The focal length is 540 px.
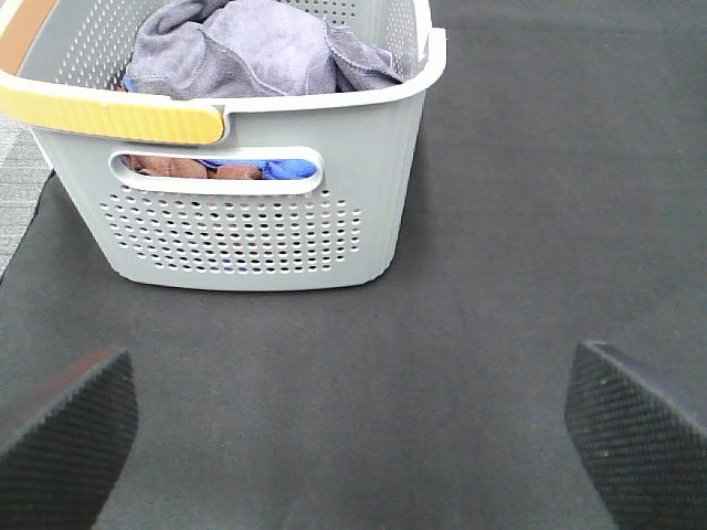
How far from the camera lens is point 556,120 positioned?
582 mm

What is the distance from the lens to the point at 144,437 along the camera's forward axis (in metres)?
0.357

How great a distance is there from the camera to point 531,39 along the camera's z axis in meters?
0.686

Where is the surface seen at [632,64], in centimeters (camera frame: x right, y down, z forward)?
(33.4, -21.0, 65.5)

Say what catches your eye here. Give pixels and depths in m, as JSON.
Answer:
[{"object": "blue cloth", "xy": [289, 170], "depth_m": 0.426}, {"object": "grey perforated basket", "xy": [244, 221], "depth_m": 0.353}, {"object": "towel", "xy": [255, 50], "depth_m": 0.502}]

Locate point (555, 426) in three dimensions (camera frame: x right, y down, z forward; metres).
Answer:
(0.137, 0.125, 0.370)

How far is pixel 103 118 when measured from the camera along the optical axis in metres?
0.281

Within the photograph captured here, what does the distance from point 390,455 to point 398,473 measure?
1.2 cm

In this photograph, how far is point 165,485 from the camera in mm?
339

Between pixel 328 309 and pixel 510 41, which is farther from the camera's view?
pixel 510 41

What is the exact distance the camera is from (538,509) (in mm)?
336

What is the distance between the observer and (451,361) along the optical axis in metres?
0.398

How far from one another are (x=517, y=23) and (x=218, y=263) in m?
0.533

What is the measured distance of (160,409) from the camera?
0.369 metres

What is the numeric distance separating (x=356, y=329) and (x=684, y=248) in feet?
0.965

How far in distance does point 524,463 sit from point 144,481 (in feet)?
0.786

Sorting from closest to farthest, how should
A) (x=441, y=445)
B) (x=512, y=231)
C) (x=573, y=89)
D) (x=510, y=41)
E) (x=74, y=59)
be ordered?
(x=441, y=445)
(x=74, y=59)
(x=512, y=231)
(x=573, y=89)
(x=510, y=41)

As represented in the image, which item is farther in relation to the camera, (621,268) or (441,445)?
(621,268)
